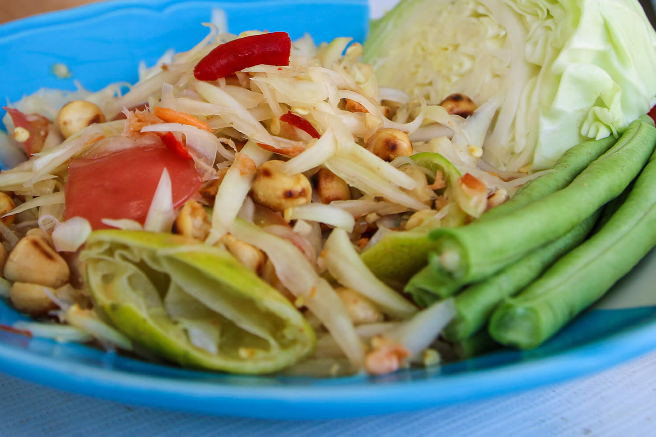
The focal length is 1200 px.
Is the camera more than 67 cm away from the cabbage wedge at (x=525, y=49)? no
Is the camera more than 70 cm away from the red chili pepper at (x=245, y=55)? no
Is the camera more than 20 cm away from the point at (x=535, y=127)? yes
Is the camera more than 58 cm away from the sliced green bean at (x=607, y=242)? no
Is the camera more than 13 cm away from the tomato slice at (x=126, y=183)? yes
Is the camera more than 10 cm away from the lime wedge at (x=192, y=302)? yes
